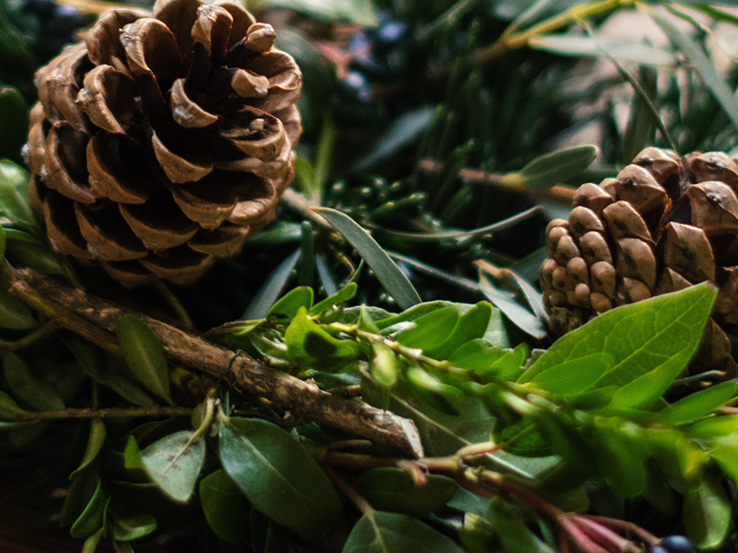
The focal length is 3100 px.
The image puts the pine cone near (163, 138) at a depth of 485 millimetres.
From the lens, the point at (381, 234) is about 513 millimetres away.
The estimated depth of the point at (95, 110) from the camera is 482 millimetres.
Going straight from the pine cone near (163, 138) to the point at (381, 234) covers 48 millimetres.
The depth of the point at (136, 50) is 484 millimetres.
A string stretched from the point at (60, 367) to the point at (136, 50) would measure 61 millimetres.
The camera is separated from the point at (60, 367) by 513 millimetres.
